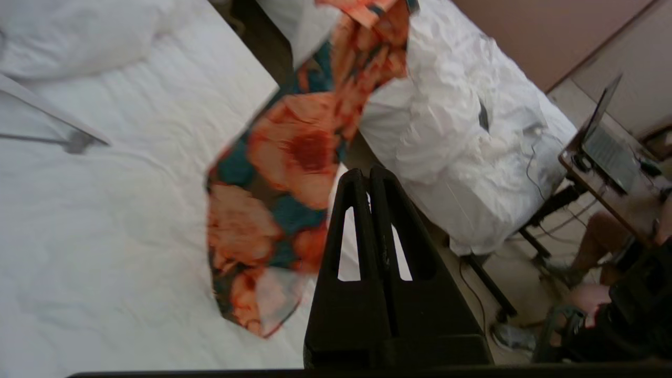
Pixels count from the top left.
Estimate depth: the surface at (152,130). 81.8 cm.
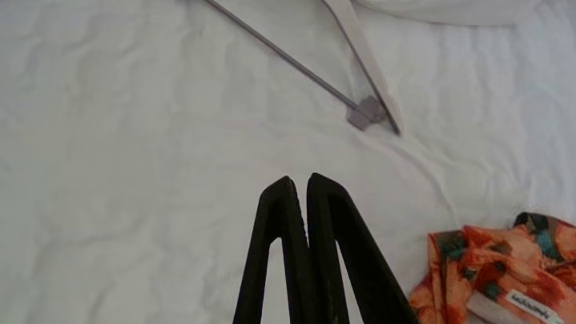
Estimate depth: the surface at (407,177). 72.5 cm.
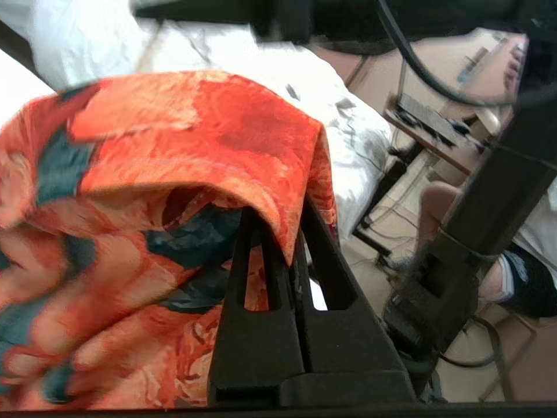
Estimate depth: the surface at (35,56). 110.9 cm.
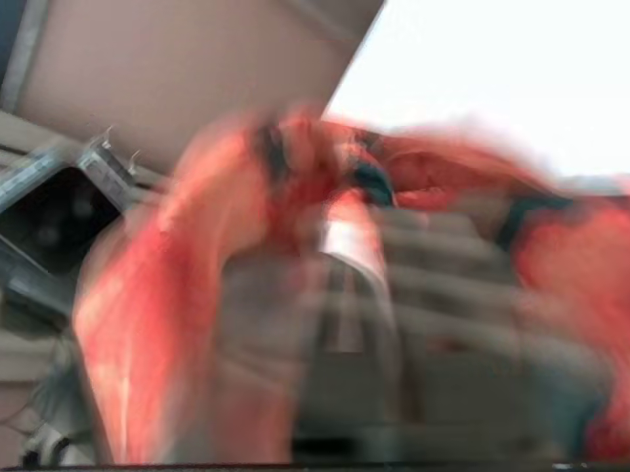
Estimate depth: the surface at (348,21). 144.0 cm.
